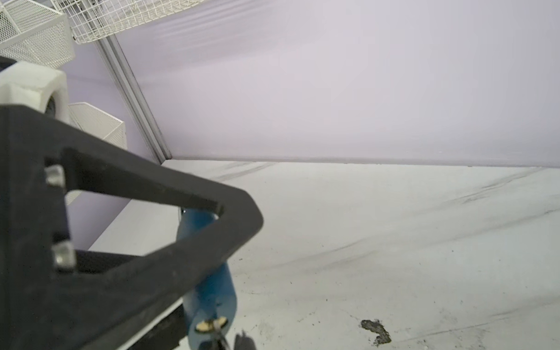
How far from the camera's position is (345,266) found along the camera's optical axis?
1.385ft

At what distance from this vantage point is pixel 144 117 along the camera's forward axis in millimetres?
716

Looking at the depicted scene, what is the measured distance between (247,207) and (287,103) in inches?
19.59

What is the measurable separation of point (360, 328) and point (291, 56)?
389 millimetres

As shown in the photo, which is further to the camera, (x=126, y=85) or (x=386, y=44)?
(x=126, y=85)

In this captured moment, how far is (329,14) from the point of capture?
47.2cm

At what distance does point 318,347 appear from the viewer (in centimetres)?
35.2

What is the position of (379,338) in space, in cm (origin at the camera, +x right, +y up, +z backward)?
(10.1, -16.1, -35.0)

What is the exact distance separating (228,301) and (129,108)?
0.720 meters

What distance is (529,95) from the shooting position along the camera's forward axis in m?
0.459

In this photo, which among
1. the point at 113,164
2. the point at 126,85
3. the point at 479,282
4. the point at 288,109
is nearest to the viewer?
the point at 113,164

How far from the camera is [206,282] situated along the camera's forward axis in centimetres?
8.9

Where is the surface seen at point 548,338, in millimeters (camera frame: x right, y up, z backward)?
(237, -140, -330)

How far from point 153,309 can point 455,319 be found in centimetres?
37.0

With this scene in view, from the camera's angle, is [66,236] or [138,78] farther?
[138,78]

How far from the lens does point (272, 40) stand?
0.523 m

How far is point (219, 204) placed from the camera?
99 millimetres
